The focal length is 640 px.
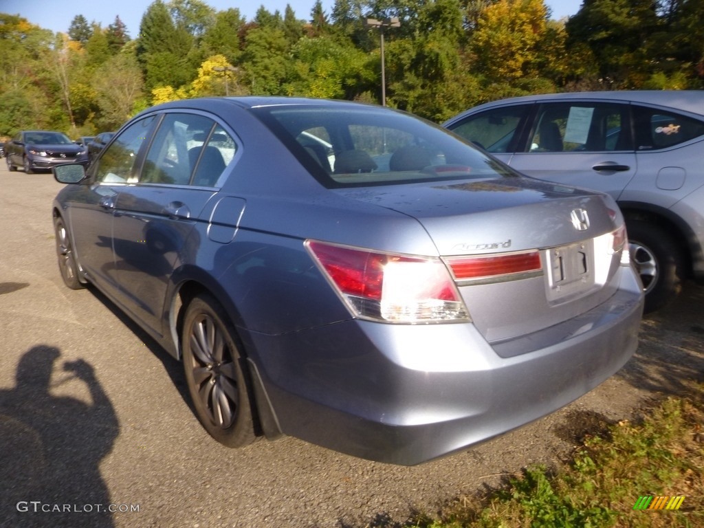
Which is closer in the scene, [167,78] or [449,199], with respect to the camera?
[449,199]

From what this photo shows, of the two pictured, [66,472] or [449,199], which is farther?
[66,472]

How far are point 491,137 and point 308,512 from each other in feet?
13.3

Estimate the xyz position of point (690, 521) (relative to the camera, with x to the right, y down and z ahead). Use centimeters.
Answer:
(129, 98, 243)

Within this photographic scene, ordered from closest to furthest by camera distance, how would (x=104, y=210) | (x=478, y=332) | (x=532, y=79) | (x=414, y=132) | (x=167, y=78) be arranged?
(x=478, y=332) < (x=414, y=132) < (x=104, y=210) < (x=532, y=79) < (x=167, y=78)

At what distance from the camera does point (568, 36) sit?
36.0 m

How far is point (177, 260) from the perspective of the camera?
3164mm

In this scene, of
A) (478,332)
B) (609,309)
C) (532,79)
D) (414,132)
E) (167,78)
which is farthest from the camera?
(167,78)

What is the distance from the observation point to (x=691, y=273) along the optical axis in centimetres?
446

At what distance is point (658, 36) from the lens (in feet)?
99.3

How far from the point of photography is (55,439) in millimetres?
3219

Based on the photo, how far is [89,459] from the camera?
3.04 meters

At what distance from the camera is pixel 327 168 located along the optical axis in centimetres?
279

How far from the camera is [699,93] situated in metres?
4.68

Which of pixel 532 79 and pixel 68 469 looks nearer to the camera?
pixel 68 469

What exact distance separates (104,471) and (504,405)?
1.87 meters

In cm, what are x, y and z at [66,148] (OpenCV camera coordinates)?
(-999, -403, 2225)

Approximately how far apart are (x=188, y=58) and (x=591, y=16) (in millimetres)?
48607

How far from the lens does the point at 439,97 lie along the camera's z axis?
36.8 m

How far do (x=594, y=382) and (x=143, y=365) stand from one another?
2810 millimetres

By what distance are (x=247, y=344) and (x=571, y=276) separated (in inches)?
54.0

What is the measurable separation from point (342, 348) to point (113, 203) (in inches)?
98.8

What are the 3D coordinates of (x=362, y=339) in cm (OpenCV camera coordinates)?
(4, 26, 220)
